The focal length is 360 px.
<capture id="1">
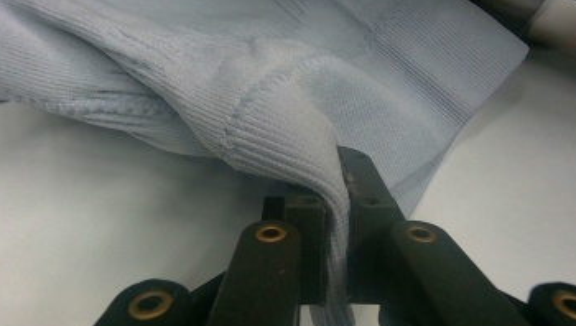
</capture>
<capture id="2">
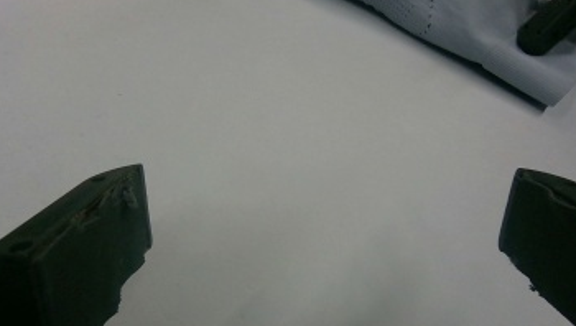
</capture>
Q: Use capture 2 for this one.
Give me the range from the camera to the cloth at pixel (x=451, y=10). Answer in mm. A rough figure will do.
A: Its depth is about 267 mm.
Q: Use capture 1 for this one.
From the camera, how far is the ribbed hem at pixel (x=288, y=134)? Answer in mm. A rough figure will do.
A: The camera is 90 mm from the ribbed hem at pixel (x=288, y=134).
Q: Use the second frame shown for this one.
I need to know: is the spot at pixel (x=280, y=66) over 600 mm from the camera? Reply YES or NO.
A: NO
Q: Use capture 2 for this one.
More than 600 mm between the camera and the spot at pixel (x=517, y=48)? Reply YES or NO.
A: NO
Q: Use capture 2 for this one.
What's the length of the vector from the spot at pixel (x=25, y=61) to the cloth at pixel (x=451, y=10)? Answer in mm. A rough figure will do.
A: Roughly 289 mm.
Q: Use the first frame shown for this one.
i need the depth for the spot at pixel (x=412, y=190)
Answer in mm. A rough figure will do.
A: 141 mm from the camera.
